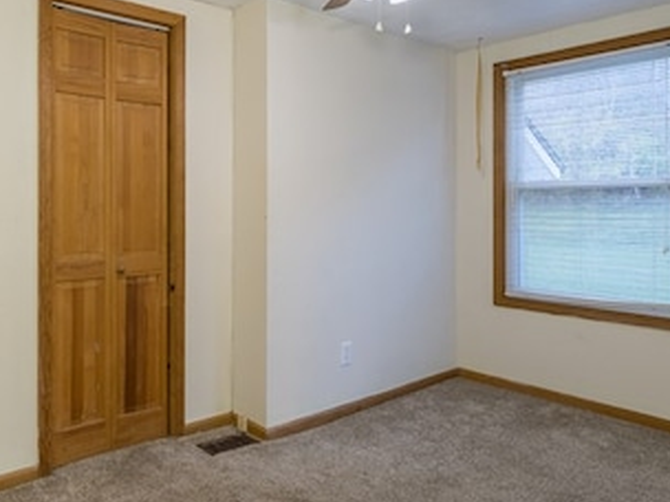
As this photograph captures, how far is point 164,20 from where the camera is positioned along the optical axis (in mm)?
2784

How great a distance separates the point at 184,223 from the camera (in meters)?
2.96

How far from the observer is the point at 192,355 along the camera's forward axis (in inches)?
121

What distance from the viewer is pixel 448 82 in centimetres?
445

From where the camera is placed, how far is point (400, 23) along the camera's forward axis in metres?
3.67

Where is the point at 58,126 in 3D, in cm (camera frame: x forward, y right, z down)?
(243, -132, -60)

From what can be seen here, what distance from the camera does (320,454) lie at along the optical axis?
3.02m

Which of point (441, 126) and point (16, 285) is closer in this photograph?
point (16, 285)

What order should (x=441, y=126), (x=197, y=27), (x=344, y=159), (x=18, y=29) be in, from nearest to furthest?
(x=18, y=29) < (x=197, y=27) < (x=344, y=159) < (x=441, y=126)

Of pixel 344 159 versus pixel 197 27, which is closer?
pixel 197 27

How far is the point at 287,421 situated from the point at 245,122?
1.70m

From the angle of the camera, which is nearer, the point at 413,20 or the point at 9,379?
the point at 9,379

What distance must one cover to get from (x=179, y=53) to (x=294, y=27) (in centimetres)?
69

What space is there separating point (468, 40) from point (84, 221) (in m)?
2.99

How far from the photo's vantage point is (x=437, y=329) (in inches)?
175

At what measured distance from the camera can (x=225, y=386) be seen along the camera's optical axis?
3.27m

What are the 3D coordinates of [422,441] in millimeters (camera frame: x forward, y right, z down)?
(3321, 407, 1008)

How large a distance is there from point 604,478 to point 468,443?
1.93 feet

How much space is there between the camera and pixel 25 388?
235cm

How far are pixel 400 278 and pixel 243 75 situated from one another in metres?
1.76

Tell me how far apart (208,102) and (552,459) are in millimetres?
2560

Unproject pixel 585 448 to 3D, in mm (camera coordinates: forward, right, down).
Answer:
(3458, 1224, 1009)

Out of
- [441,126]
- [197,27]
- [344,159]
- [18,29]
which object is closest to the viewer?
[18,29]
